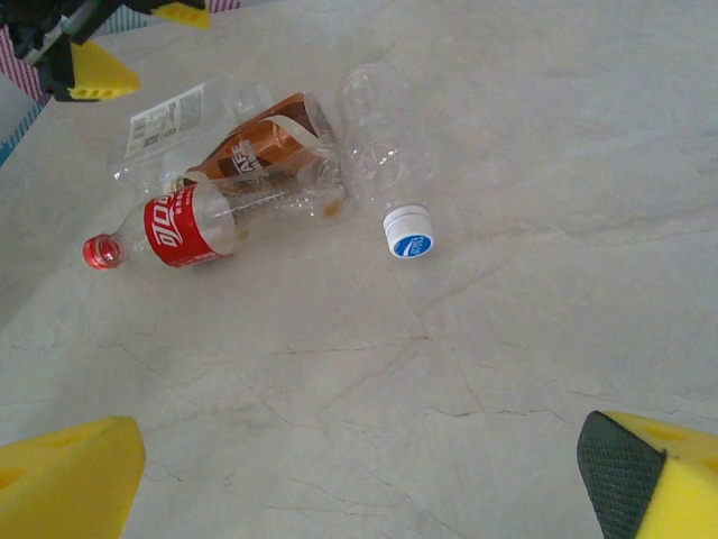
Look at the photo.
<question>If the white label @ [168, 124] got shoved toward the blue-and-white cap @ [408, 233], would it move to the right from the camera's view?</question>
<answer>Yes</answer>
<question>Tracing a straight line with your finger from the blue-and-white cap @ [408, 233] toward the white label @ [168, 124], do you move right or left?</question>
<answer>Left</answer>
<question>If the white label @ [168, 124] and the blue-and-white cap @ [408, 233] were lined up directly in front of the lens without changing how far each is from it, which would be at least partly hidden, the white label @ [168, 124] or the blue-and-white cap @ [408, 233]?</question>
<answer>The white label</answer>
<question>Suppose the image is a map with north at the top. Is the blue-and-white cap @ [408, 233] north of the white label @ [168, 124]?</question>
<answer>No</answer>
